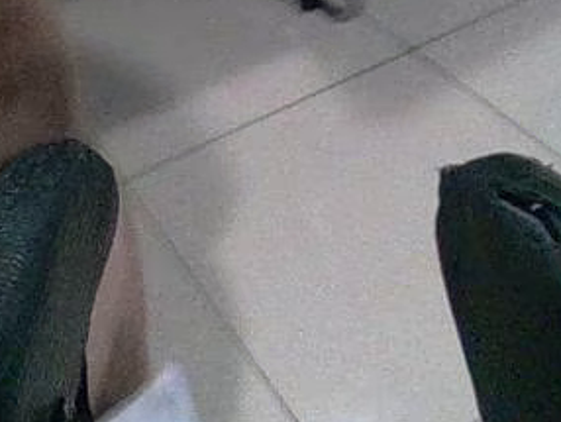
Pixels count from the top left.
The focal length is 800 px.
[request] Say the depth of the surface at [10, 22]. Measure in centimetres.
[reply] approximately 58.4 cm
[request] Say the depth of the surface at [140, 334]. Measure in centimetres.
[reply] approximately 63.9 cm
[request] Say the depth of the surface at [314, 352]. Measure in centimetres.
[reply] approximately 98.4 cm
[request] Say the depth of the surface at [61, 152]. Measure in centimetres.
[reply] approximately 9.1 cm
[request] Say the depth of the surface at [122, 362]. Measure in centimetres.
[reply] approximately 60.1 cm
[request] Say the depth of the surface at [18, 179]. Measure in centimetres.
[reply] approximately 8.3 cm
